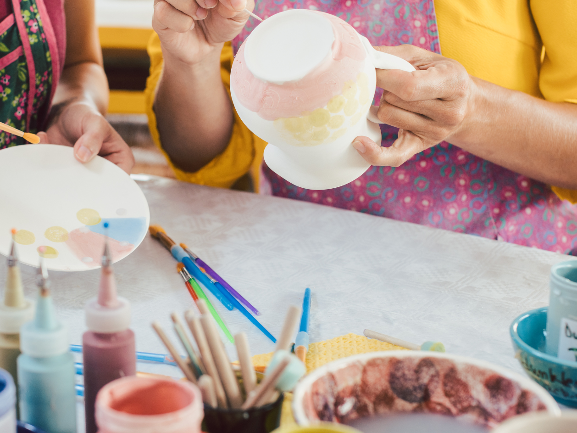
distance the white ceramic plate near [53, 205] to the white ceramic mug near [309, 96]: 269 millimetres.
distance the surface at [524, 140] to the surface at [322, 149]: 264 millimetres.
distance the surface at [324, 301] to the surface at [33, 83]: 420 millimetres.
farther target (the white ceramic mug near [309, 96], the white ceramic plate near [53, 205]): The white ceramic plate.
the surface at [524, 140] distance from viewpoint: 807 millimetres.
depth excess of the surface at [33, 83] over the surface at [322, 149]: 291 millimetres.
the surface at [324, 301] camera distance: 703 millimetres.
